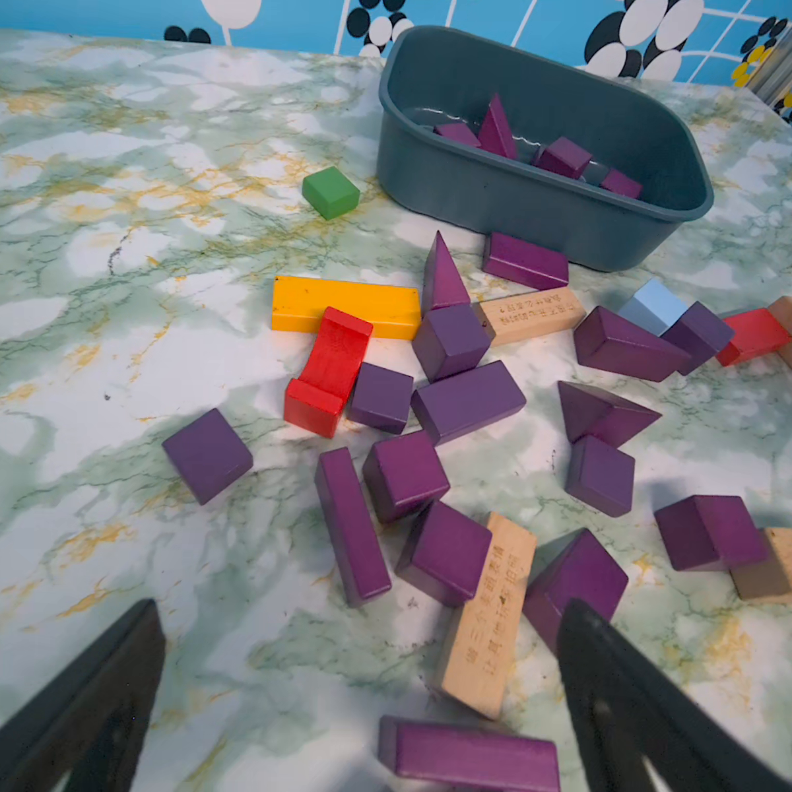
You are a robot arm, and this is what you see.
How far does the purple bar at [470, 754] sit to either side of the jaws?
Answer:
42 millimetres to the right.
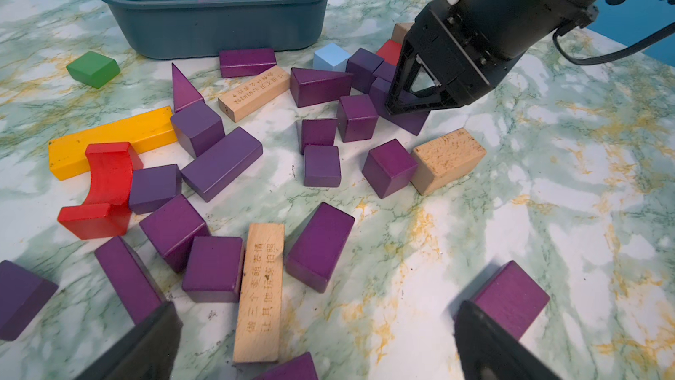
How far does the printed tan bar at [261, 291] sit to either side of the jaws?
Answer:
31 millimetres to the left.
